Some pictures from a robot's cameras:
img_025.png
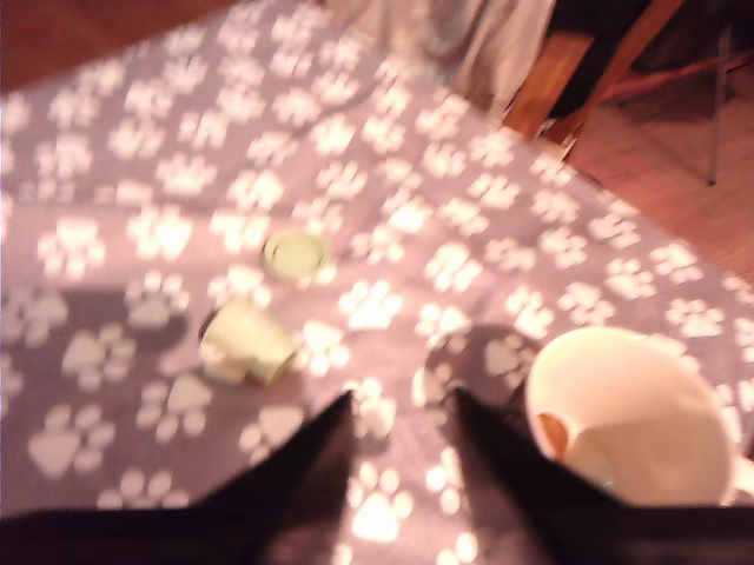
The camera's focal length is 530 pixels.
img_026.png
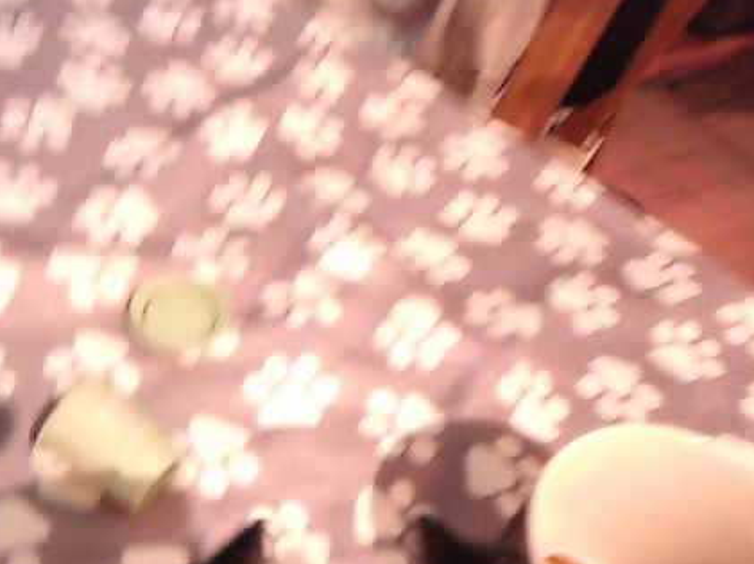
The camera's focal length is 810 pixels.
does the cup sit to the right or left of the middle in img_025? left
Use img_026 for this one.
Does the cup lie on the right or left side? left
